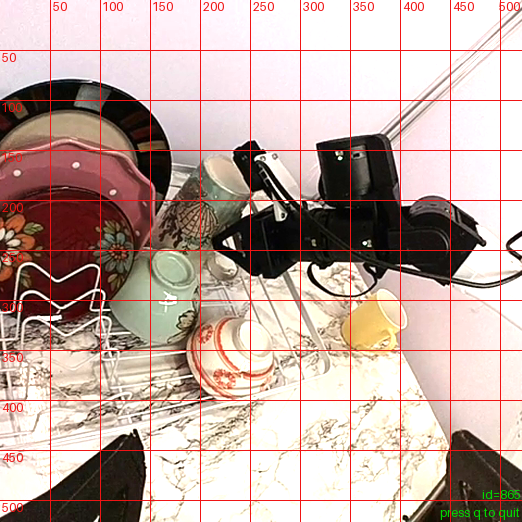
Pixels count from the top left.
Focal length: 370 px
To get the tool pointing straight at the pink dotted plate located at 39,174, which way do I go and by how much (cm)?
Left: 20.4 cm, up: 5.5 cm.
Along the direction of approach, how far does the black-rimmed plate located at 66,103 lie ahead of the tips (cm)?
21.7 cm.
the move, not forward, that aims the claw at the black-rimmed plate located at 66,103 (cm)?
Left: 18.8 cm, up: 10.9 cm.
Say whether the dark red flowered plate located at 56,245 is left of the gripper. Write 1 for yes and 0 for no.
1
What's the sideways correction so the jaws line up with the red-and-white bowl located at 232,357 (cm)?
Left: 6.4 cm.
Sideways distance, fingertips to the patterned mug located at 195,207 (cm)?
Left: 11.8 cm.
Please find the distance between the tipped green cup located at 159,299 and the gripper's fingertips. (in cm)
31.4 cm.
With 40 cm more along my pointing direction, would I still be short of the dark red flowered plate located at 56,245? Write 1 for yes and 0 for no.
0
